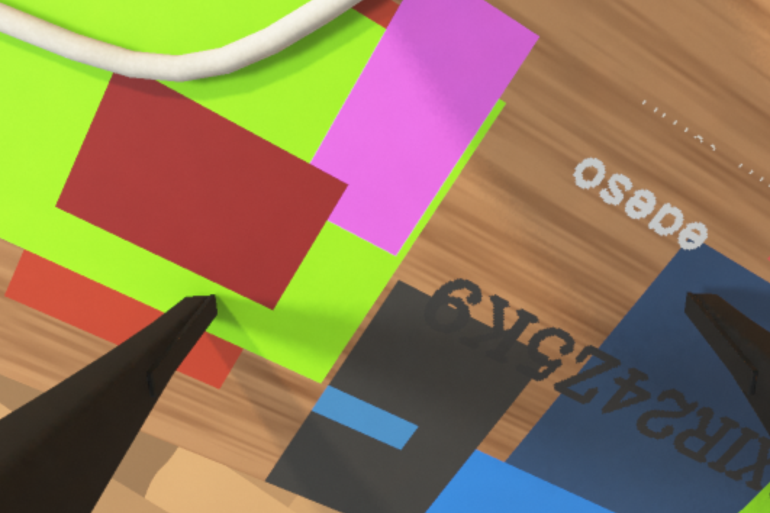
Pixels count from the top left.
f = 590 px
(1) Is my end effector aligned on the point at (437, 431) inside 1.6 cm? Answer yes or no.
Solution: No
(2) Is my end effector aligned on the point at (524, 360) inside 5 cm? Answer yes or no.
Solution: Yes
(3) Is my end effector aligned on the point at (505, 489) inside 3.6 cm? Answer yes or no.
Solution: No
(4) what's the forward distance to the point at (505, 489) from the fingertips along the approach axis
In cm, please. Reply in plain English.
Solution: Looking down the gripper's axis, the fingertips are behind the point at (505, 489) by 0.8 cm.
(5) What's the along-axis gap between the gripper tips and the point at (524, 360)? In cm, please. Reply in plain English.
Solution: The forward distance from the fingertips along the approach axis to the point at (524, 360) is 0.5 cm.
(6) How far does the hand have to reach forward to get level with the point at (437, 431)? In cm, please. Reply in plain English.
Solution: The point at (437, 431) lies ahead of the gripper tips, along the gripper axis, by 0.6 cm.
